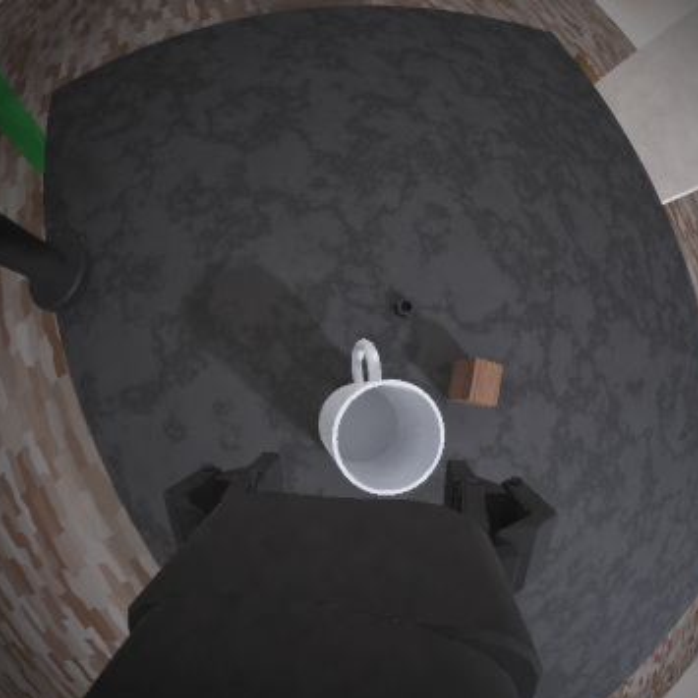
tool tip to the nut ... 272 mm
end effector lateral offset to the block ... 92 mm right
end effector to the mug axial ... 228 mm
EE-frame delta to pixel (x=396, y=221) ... 13 mm right, 182 mm up and 283 mm forward
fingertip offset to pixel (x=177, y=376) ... 207 mm left, 15 mm up and 179 mm forward
